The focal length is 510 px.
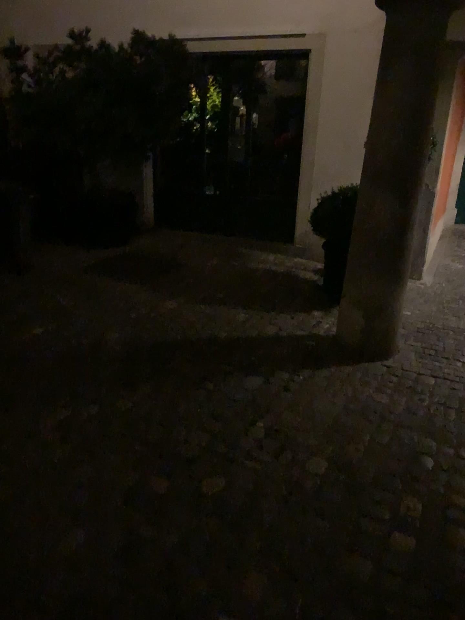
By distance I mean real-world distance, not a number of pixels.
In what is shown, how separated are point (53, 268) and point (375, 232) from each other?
2.98m

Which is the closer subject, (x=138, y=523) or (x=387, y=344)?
(x=138, y=523)

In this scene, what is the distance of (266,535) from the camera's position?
1.91 m

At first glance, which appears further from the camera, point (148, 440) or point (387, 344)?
point (387, 344)

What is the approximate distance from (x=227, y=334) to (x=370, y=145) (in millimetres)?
1556

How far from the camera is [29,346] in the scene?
3223 millimetres

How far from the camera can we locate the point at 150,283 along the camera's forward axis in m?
4.52

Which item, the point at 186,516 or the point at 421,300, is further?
the point at 421,300

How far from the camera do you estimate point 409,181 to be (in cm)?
312

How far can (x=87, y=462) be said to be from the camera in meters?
2.22

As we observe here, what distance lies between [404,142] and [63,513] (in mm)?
2622

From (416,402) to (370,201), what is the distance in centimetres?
122

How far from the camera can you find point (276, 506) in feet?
6.77

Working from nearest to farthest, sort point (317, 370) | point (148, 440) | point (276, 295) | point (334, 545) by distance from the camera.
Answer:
1. point (334, 545)
2. point (148, 440)
3. point (317, 370)
4. point (276, 295)

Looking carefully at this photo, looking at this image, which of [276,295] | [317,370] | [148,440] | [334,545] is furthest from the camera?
[276,295]

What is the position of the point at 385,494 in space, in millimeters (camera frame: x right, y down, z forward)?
(646, 803, 2162)

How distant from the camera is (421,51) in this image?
2.89 m

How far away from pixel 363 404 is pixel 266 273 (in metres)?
2.31

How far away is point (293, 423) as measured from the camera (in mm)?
2637

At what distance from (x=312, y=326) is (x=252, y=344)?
1.92 ft

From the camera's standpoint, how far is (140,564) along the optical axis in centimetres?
174

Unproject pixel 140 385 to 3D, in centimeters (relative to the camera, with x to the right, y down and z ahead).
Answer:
(-51, 46, 290)

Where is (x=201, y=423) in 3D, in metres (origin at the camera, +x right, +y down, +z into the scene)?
(-0.15, 0.61, 2.58)
